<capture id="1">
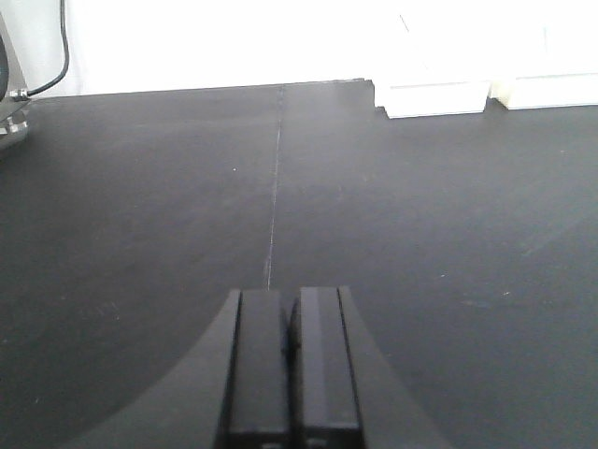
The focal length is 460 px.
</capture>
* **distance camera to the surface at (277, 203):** 47.1 centimeters.
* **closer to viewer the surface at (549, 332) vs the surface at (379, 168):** The surface at (549, 332).
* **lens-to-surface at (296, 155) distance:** 56.8 centimeters.
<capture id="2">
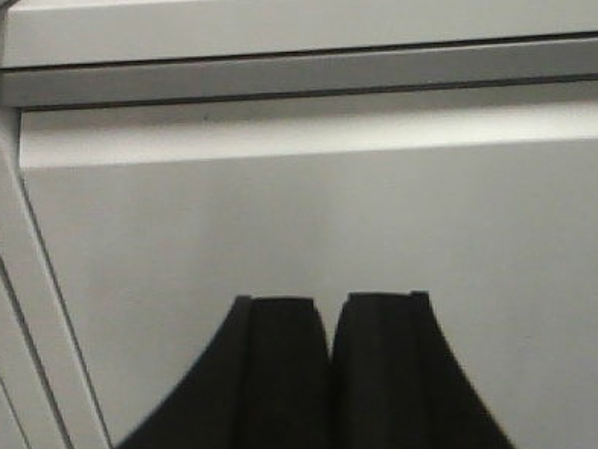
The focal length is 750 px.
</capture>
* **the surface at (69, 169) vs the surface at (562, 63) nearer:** The surface at (562, 63).
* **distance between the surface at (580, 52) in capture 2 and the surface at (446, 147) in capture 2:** 6.2 centimeters.
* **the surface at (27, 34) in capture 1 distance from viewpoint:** 79.6 centimeters.
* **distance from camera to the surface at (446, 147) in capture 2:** 29.7 centimeters.
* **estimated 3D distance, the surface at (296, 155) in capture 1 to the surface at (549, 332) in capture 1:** 34.2 centimeters.
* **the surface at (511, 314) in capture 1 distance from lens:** 31.6 centimeters.
